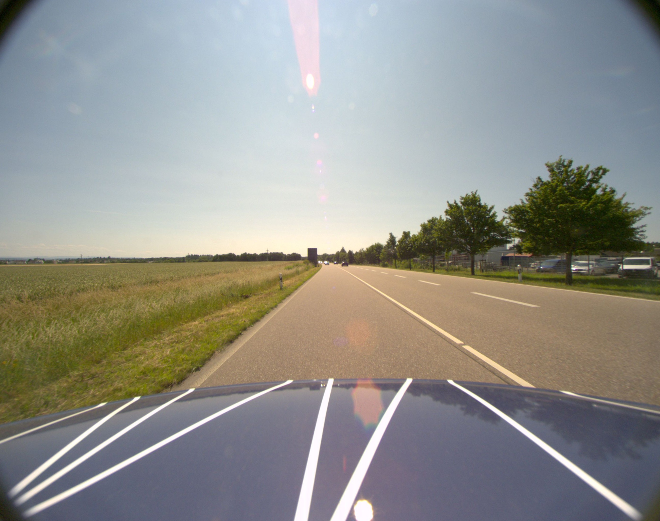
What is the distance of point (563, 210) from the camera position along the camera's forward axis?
13.5 meters

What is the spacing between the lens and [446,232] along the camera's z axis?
24448 millimetres

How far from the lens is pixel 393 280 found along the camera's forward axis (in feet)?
58.9

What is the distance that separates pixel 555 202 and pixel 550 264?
16.3 m

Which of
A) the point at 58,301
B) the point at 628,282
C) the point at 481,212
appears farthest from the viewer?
the point at 481,212

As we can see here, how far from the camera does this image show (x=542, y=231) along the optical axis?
14446 millimetres

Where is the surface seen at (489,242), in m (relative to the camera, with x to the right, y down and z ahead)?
(15.88, -1.75, 23.07)

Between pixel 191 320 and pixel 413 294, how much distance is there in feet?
28.6

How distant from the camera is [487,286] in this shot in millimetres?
12309

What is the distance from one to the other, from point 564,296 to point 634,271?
68.5 ft

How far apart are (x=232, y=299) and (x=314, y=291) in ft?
13.5

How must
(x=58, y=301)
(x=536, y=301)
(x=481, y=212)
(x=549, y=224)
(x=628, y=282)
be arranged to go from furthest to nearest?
(x=481, y=212)
(x=628, y=282)
(x=549, y=224)
(x=58, y=301)
(x=536, y=301)

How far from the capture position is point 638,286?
14766 millimetres

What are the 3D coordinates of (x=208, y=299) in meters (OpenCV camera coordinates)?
(-4.96, 1.59, 9.45)

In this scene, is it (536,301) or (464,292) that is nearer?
(536,301)

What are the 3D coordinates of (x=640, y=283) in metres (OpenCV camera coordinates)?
(23.12, 1.72, 17.14)

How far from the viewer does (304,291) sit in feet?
43.0

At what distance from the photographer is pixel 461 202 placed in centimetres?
2414

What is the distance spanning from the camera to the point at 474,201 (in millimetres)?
23814

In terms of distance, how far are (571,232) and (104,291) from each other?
91.7ft

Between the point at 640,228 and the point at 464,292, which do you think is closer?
the point at 464,292

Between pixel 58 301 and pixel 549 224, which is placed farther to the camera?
pixel 549 224

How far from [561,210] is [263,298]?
58.7ft
